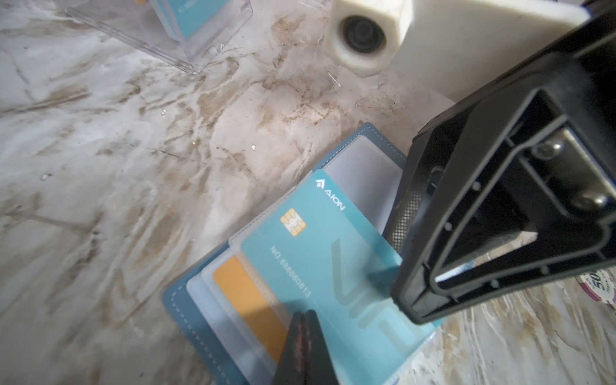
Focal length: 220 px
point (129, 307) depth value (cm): 9.4
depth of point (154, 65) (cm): 15.1
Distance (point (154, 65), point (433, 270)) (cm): 20.2
